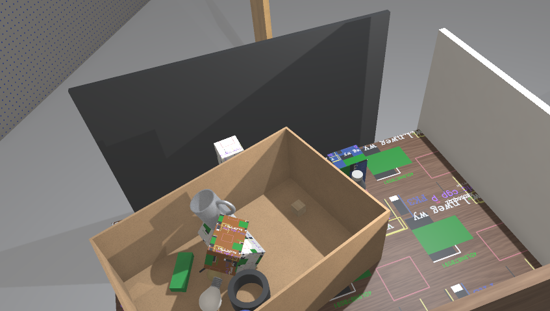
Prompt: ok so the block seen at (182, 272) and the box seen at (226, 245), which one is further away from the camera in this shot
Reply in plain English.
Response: My answer is the block.

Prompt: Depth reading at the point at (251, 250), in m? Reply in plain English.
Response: I'd say 1.070 m.

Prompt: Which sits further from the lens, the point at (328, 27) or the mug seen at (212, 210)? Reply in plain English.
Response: The point at (328, 27) is the farther one.

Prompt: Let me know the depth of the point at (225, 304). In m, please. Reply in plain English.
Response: Estimated at 1.063 m.

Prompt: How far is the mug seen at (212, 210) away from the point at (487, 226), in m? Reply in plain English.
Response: approx 0.774 m

